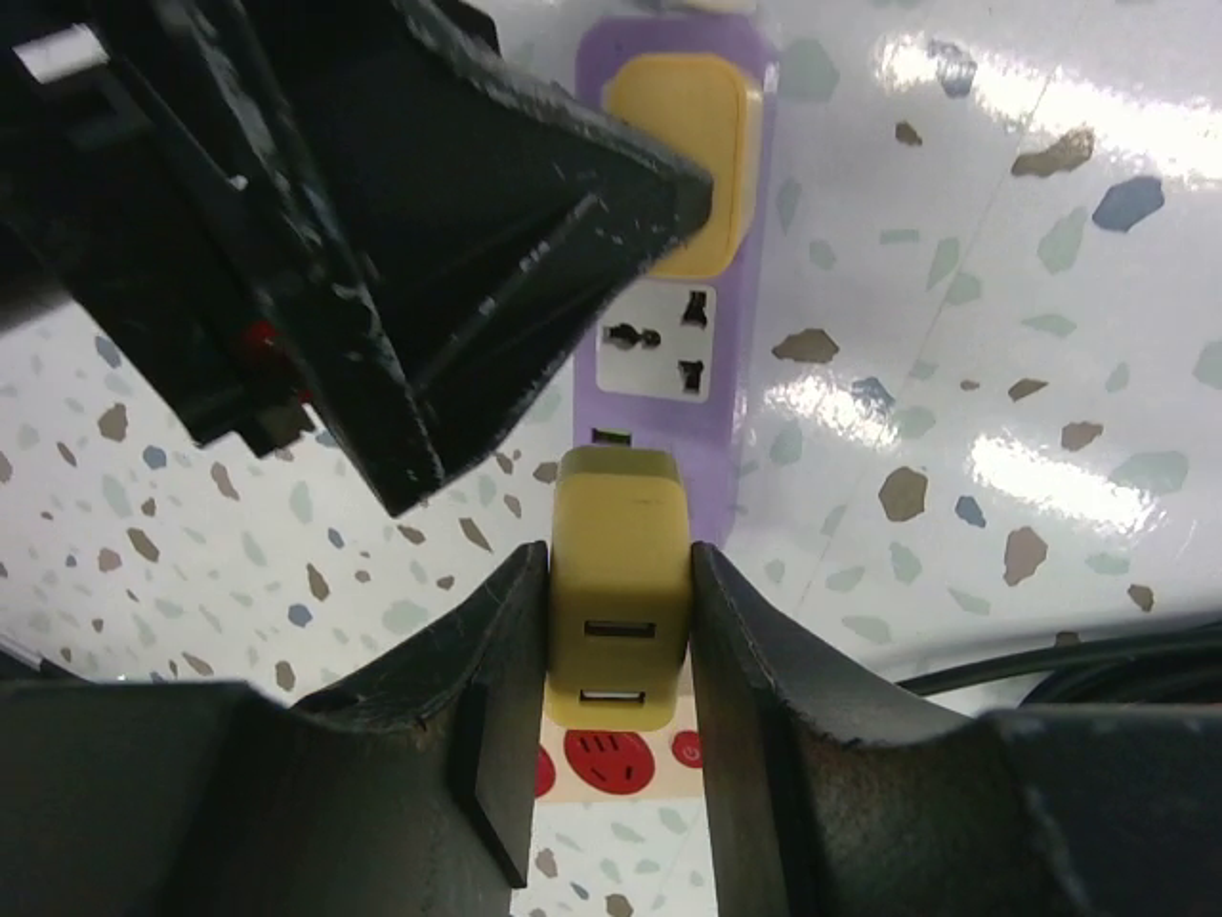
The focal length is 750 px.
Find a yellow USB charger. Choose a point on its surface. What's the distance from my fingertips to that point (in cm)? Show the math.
Where the fingertips would meet: pixel (618, 560), depth ≈ 14.9 cm
Yellow USB charger: pixel (621, 539), depth ≈ 13.7 cm
Ahead = object depth − fingertip depth = 13.7 − 14.9 = -1.2 cm
Right of the fingertips ≈ 0.1 cm
Down from the fingertips ≈ -0.5 cm
Distance = √(ahead² + right² + down²) = √((-1.2)² + 0.1² + (-0.5)²) = 1.3 cm
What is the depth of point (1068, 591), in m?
0.23
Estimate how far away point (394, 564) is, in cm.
32.6
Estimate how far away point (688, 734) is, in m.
0.27
